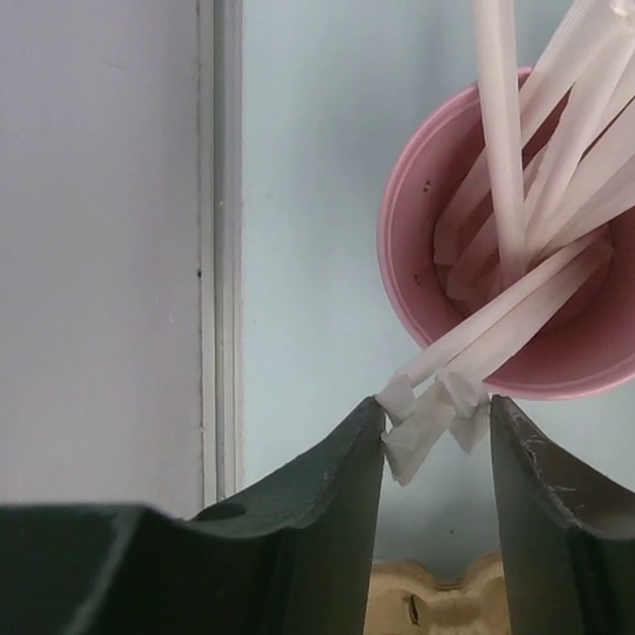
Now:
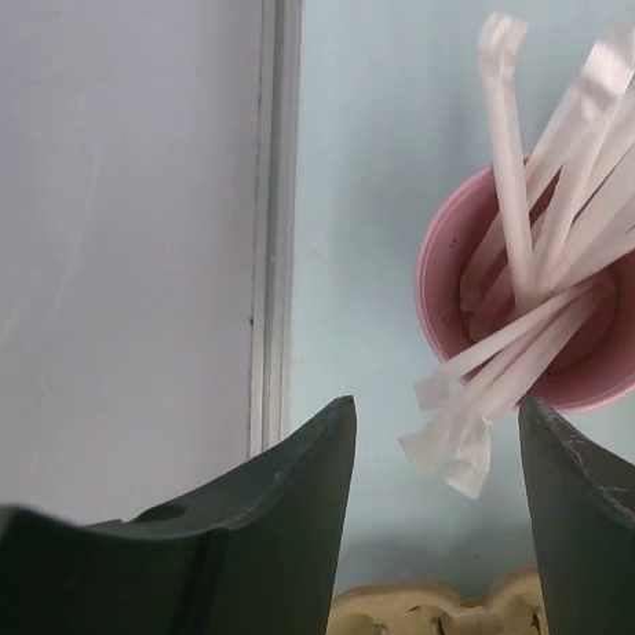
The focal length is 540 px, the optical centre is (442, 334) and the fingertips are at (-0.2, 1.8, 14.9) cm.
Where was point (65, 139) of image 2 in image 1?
out of view
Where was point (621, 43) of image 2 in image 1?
out of view
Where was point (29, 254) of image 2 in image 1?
out of view
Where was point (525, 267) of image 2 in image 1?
[514, 218]
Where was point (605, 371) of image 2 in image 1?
[595, 348]
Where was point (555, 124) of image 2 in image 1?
[570, 25]
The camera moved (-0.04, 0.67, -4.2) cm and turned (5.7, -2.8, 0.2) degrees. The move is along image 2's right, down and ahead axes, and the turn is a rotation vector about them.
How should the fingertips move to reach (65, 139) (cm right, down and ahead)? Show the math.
Match in image 1: out of view, so can't triangulate
Depth ~ 25.2 cm
Right of the camera ~ -17.9 cm
Down from the camera ~ -9.2 cm
From the fingertips = (right, down, depth) - fingertips = (-17.9, -9.2, 25.2) - (-0.2, 1.8, 14.9) = (-17.7, -11.0, 10.3) cm
Between the fingers? no
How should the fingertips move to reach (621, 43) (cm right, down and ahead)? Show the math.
Match in image 1: out of view, so can't triangulate
Depth ~ 15.2 cm
Right of the camera = (x - centre x) * depth / focal length = (621 - 442) * 15.2 / 540 = 5.0 cm
Down from the camera = (y - centre y) * depth / focal length = (43 - 334) * 15.2 / 540 = -8.2 cm
From the fingertips = (right, down, depth) - fingertips = (5.0, -8.2, 15.2) - (-0.2, 1.8, 14.9) = (5.2, -10.0, 0.3) cm
Between the fingers? no
